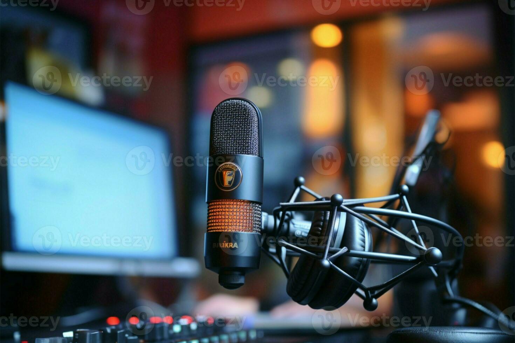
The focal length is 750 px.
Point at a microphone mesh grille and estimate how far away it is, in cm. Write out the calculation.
Location: (235, 129)
Opposite edges: (234, 99), (235, 153)
Size in the image = √((235 - 234)² + (153 - 99)²) = 54 px
Actual size ≈ 5.7 cm
Depth = focal length · actual size / size in the image = 750 · 5.7 / 54 = 79.2 cm
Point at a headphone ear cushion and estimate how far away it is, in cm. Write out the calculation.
Location: (347, 265)
Opposite edges: (328, 306), (363, 222)
Size in the image = √((363 - 328)² + (306 - 222)²) = 91 px
Actual size ≈ 9.2 cm
Depth = focal length · actual size / size in the image = 750 · 9.2 / 91 = 75.8 cm
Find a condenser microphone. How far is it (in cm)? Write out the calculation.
Location: (235, 192)
Opposite edges: (230, 288), (238, 98)
Size in the image = √((238 - 230)² + (288 - 98)²) = 190 px
Actual size ≈ 19.8 cm
Depth = focal length · actual size / size in the image = 750 · 19.8 / 190 = 78.2 cm
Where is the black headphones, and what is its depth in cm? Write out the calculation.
Location: (329, 277)
Opposite edges: (309, 305), (355, 217)
Size in the image = √((355 - 309)² + (305 - 217)²) = 99 px
Actual size ≈ 10.1 cm
Depth = focal length · actual size / size in the image = 750 · 10.1 / 99 = 76.5 cm
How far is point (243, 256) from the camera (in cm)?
76.5
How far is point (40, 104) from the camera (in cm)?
110.7
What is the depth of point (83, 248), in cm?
118.6
